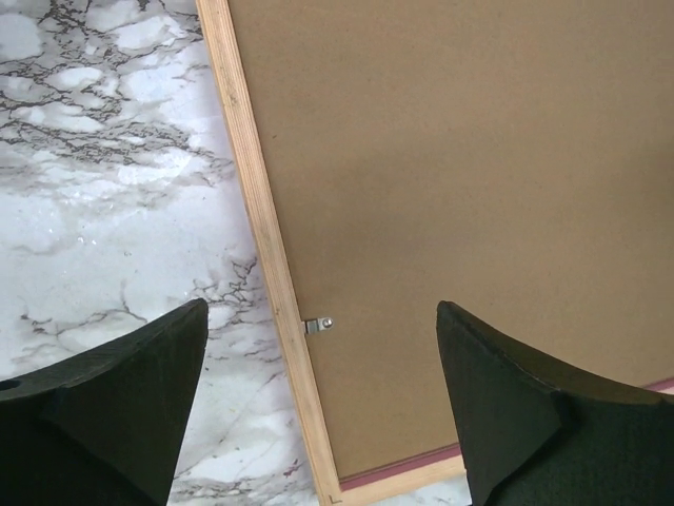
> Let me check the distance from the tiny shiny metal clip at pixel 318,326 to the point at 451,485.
166 mm
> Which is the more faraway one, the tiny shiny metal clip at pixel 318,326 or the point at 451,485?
the point at 451,485
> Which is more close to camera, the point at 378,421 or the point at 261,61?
the point at 261,61
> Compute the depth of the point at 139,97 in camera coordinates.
218 mm
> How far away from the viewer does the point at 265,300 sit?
250 mm
